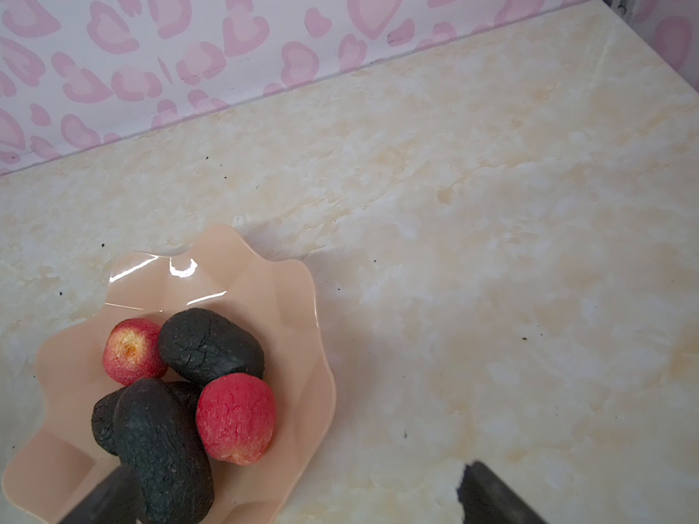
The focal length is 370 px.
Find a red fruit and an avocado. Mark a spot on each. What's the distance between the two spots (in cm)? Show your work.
Red fruit: pixel (235, 405), depth ≈ 23.9 cm
Avocado: pixel (155, 428), depth ≈ 23.2 cm
Difference in the image plane ≈ 5.1 cm
Depth difference = 23.9 - 23.2 = 0.7 cm
Distance = √(difference in the image plane² + depth difference²) = √(5.1² + 0.7²) = 5.1 cm
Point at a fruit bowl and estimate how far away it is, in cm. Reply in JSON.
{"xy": [220, 277], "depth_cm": 33.9}
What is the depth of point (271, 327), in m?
0.314
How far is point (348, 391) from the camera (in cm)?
29.2
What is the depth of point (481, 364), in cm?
27.7
